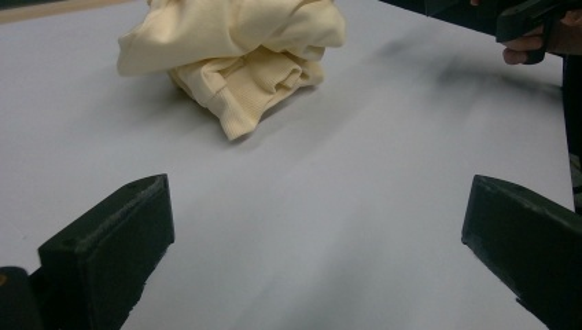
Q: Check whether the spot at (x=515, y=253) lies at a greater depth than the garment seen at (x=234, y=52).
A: No.
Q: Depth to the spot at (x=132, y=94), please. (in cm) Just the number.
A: 24.1
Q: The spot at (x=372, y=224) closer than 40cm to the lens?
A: Yes.
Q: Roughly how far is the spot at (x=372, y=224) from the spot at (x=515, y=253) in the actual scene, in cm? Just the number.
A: 11.4
